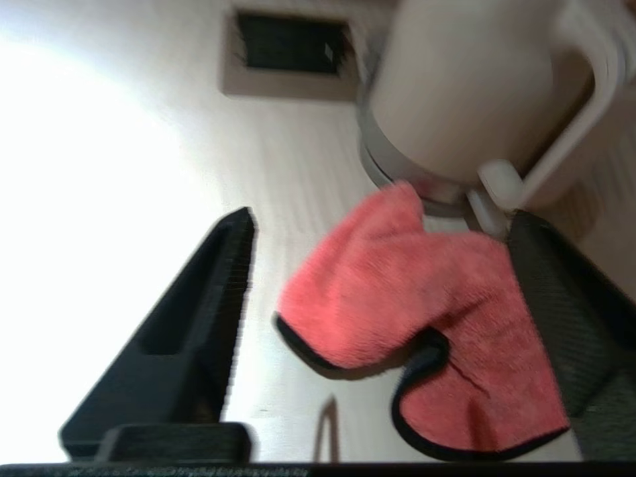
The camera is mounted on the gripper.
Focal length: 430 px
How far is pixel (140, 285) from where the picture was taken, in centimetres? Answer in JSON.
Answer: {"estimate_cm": 30.0}
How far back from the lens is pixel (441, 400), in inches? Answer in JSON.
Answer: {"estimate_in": 10.7}
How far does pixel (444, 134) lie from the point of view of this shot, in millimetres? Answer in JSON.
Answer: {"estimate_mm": 293}
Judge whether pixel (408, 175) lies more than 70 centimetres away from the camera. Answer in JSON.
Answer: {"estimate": false}
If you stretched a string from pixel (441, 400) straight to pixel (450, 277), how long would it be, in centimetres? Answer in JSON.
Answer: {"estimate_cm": 8.3}
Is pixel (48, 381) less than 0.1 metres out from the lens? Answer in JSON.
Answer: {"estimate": false}
